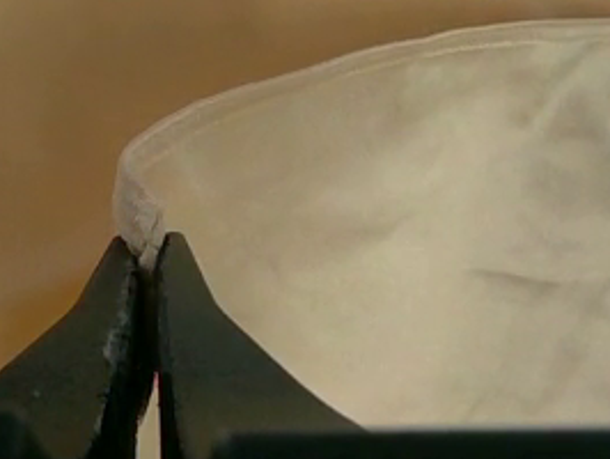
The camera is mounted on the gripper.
Pixel column 443, row 30 lies at roughly 29.4 cm from the camera.
Looking through the camera, pixel column 26, row 30 is about 24.0 cm away.
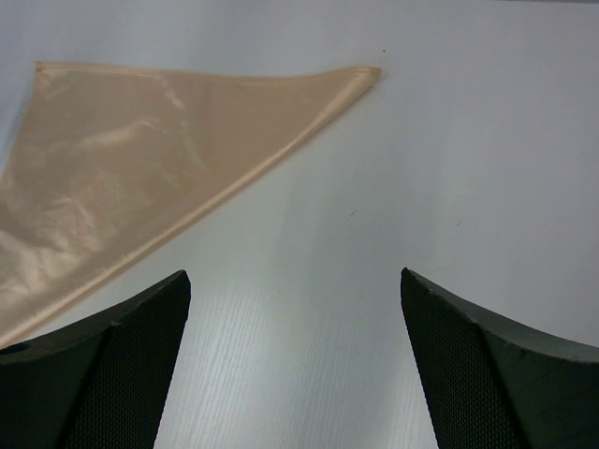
Pixel column 491, row 259 lies at roughly 34.6 cm from the camera.
Looking through the camera, pixel column 44, row 383 is about 6.4 cm away.
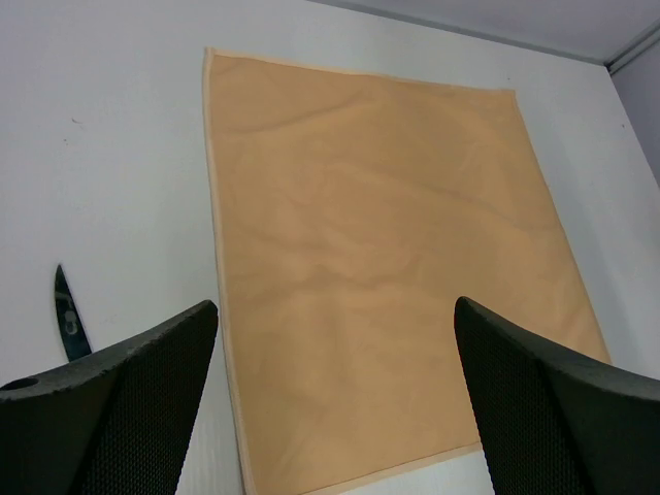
Pixel column 222, row 144 lies at roughly 43.6 cm from the camera.
Looking through the camera, pixel column 94, row 418 is about 7.4 cm away.
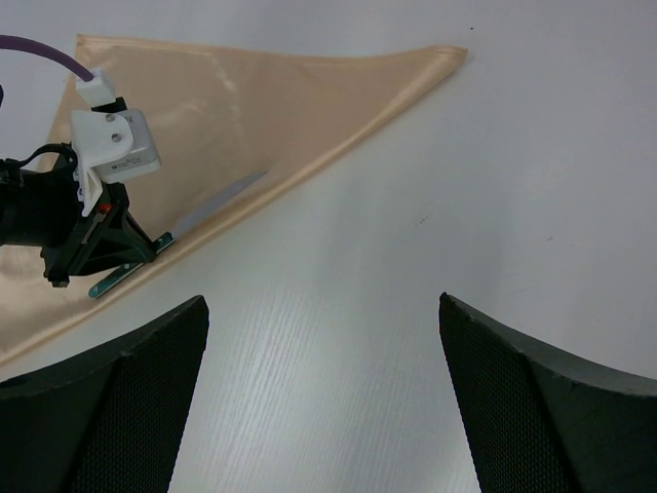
Pixel column 390, row 169 lies at roughly 38.1 cm from the camera.
Looking through the camera, pixel column 51, row 30 is about 54.4 cm away.
